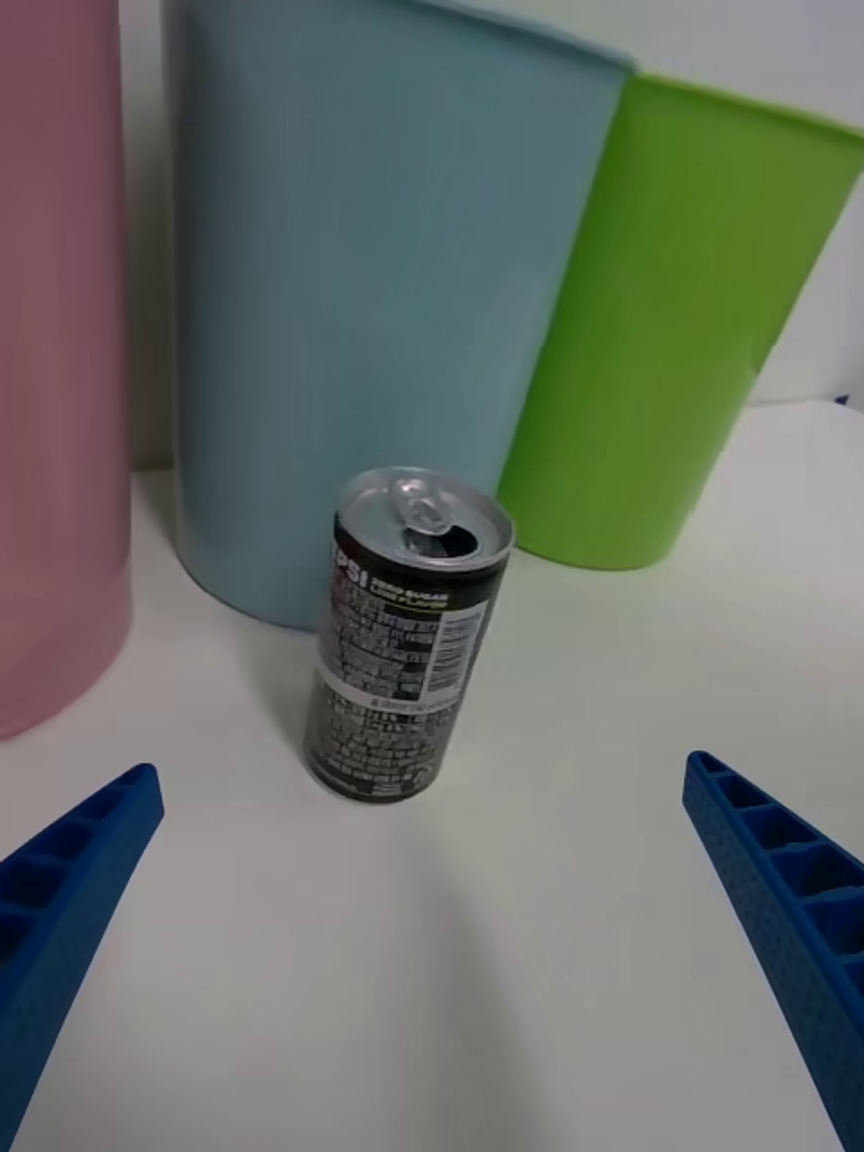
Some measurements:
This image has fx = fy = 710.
The 3D distance between the small dark aluminum can at [405, 636] and the light blue bin at [377, 305] comes to 4.3 inches.
Comparing the lime green bin at [684, 324] and the small dark aluminum can, the more distant object is the lime green bin.
The z-distance from the camera to the light blue bin at [377, 305] is 9.0 inches.
